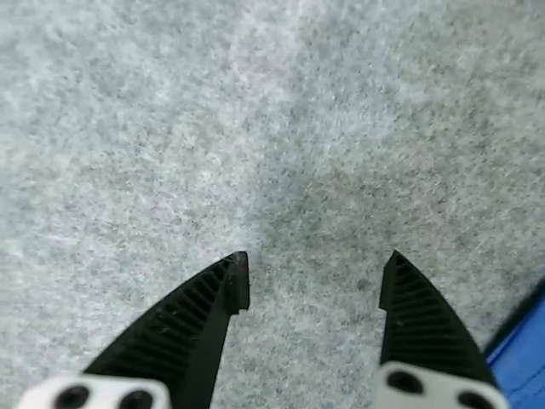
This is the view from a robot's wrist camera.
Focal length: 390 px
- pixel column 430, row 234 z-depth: 5.2 inches
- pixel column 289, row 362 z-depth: 5.8 inches
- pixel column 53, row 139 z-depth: 4.9 inches
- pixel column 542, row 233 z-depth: 5.2 inches
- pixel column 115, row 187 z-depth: 5.0 inches
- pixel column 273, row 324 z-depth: 5.6 inches
